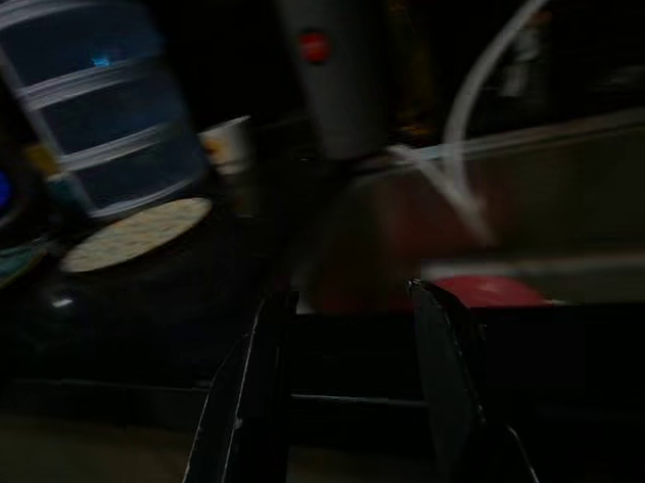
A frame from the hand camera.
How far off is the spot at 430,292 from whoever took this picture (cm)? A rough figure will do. 10 cm
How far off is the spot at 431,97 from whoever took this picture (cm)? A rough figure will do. 59 cm
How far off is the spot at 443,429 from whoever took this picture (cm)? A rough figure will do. 8 cm
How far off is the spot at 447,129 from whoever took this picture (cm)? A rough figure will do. 60 cm
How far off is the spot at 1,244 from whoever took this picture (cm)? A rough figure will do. 60 cm
